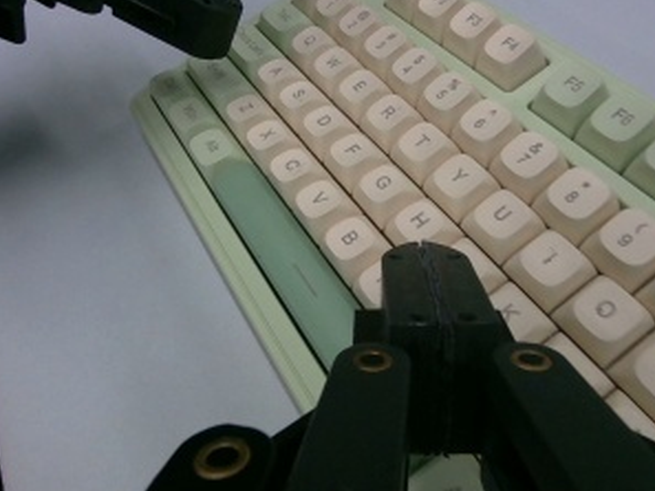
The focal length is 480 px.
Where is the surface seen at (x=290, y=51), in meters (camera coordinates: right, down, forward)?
(-0.015, -0.081, 0.203)

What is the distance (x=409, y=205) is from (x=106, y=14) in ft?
0.886

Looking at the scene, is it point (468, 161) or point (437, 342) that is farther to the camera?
point (468, 161)

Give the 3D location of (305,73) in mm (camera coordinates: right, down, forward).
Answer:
(-8, -70, 197)

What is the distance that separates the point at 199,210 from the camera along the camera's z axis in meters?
0.177

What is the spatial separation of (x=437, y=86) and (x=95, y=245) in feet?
0.502

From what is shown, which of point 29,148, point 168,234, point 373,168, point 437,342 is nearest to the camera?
point 437,342

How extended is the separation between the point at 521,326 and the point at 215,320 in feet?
0.352

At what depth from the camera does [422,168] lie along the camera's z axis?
0.492 ft

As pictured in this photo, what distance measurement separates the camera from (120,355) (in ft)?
0.588

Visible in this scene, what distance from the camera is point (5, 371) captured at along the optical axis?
189 millimetres

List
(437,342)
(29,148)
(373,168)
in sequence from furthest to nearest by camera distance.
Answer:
(29,148) > (373,168) > (437,342)

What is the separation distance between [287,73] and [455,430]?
0.514 ft

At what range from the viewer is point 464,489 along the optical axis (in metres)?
0.103

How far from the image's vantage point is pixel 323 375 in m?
0.131

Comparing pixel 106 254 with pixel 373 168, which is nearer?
pixel 373 168

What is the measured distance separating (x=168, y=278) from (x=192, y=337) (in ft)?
0.097

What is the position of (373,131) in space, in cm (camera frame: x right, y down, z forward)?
(1.6, -4.0, 16.6)

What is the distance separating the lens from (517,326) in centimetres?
11.6

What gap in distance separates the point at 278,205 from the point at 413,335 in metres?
0.098

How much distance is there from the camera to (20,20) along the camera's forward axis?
0.179 meters

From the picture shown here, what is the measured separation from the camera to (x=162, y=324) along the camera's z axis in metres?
0.181

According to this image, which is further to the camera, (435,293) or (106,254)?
(106,254)
